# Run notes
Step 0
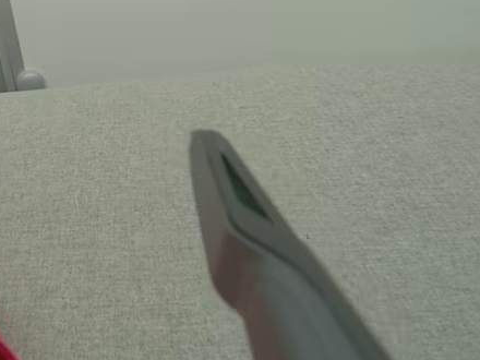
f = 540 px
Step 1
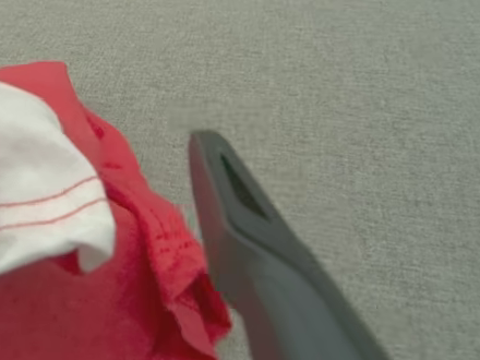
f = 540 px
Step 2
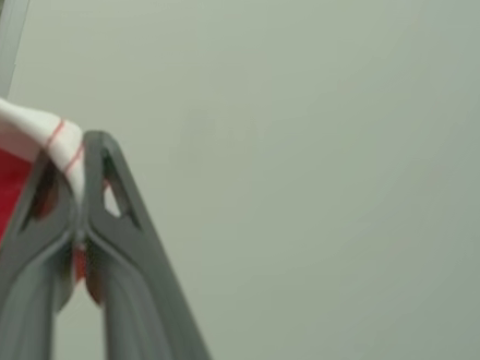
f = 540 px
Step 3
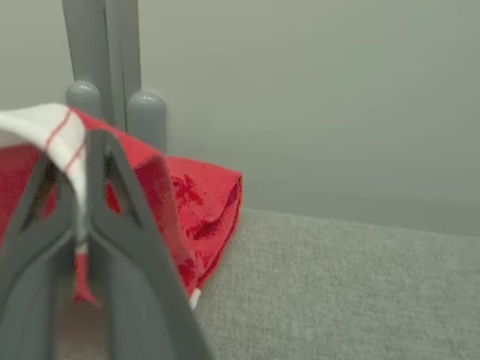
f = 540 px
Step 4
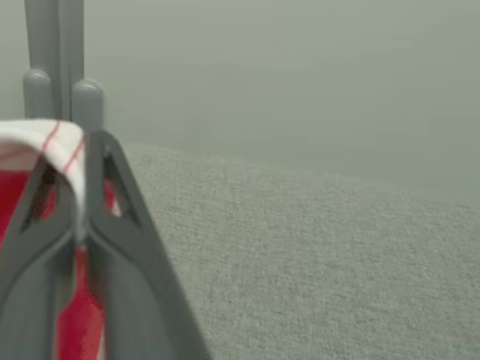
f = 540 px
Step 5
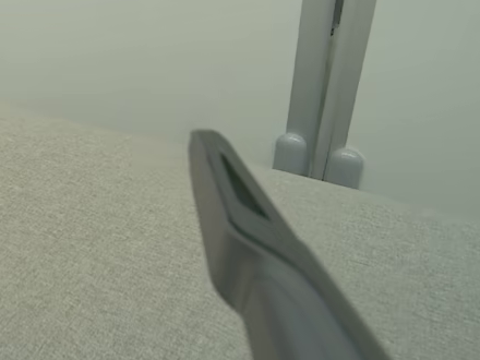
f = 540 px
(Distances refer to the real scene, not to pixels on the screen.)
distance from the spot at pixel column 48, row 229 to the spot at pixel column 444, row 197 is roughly 52 cm
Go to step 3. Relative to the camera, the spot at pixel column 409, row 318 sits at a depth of 24 cm.
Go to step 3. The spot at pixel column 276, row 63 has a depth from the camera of 50 cm.
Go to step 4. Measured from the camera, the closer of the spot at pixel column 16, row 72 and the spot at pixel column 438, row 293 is the spot at pixel column 438, row 293.
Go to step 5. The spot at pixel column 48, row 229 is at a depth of 37 cm.
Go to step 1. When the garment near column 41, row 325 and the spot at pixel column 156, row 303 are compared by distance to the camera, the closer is the garment near column 41, row 325.
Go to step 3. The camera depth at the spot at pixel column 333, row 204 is 62 cm.
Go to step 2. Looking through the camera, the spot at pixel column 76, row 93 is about 68 cm away.
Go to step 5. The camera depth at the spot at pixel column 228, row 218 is 9 cm.
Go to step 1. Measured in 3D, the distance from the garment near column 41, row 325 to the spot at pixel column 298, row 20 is 26 cm.
